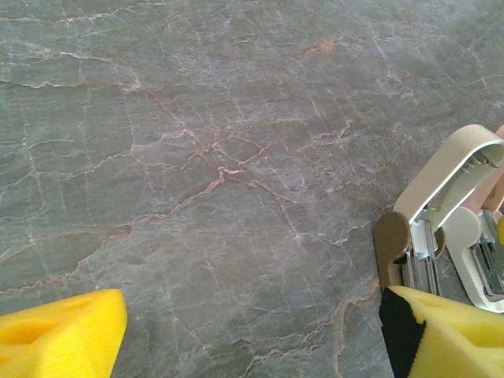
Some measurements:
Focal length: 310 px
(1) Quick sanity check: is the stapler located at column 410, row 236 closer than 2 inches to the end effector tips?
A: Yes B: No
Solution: B
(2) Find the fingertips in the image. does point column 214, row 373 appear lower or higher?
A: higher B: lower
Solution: B
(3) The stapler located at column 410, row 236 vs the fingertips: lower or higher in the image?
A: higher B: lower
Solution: A
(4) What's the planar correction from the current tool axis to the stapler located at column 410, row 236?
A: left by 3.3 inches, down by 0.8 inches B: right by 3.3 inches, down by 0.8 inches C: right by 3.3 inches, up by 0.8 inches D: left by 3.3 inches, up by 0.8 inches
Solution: B
